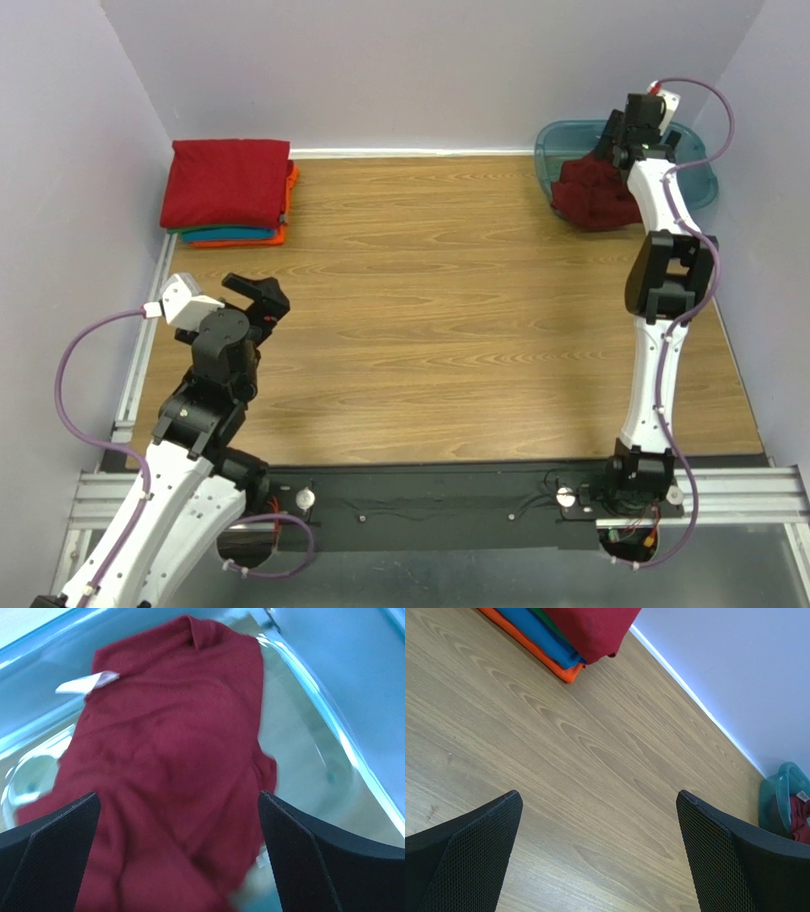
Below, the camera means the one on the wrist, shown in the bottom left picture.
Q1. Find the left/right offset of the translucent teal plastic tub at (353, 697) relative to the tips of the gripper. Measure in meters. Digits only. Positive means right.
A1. +0.142

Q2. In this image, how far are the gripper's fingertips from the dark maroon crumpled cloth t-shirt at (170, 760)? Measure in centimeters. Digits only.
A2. 6.3

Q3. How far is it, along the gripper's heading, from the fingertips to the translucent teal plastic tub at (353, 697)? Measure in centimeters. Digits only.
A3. 10.5

